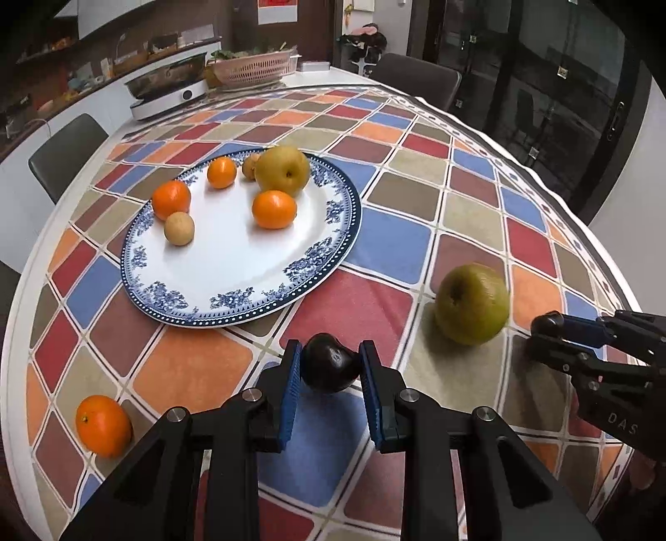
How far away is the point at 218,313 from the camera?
144 millimetres

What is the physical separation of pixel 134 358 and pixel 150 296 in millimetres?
46

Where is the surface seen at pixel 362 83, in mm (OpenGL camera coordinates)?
(97, 594, -585)

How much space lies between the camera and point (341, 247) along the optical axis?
17.3 cm

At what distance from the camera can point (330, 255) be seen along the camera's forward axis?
0.170 m

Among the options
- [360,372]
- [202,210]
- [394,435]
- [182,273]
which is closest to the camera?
[394,435]

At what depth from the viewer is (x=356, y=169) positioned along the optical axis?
0.259m

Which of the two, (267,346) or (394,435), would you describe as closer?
(394,435)

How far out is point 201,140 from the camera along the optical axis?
12.69 inches

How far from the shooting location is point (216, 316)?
14.2 centimetres

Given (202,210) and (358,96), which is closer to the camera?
(202,210)

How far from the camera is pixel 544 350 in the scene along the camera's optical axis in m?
0.119

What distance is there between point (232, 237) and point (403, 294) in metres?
0.138

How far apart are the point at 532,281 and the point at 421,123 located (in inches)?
13.85

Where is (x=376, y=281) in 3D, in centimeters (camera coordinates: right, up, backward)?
(3.2, 0.1, -17.5)

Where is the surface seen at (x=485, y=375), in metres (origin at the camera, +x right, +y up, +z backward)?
(0.100, -0.060, -0.135)

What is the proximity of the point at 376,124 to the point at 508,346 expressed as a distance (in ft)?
1.211

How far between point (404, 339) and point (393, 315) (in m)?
0.018

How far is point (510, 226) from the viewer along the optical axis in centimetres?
22.1

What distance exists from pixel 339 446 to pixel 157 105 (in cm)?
77.5

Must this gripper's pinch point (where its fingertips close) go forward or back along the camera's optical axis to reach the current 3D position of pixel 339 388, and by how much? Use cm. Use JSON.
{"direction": "back", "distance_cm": 1.9}

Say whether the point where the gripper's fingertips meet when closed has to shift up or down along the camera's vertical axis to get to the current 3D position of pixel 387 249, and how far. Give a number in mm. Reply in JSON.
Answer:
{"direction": "up", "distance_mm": 60}

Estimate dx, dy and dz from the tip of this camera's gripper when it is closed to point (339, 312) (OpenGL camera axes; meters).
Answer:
(0.006, 0.017, -0.030)

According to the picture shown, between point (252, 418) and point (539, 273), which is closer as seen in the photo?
point (252, 418)

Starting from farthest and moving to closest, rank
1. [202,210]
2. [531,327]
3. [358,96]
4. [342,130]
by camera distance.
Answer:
[358,96]
[342,130]
[202,210]
[531,327]

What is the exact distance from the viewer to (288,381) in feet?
0.304

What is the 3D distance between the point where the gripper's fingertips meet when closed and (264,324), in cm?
4.8
